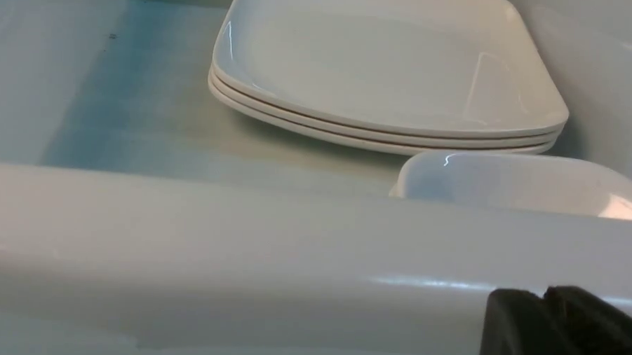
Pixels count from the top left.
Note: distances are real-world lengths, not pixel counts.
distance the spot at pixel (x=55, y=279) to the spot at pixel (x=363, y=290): 6 cm
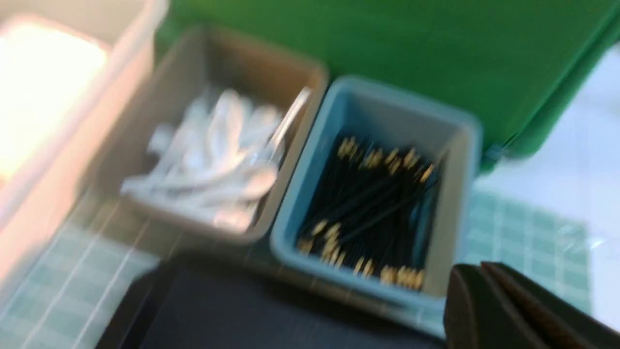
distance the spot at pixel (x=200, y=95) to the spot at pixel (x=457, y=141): 40 cm
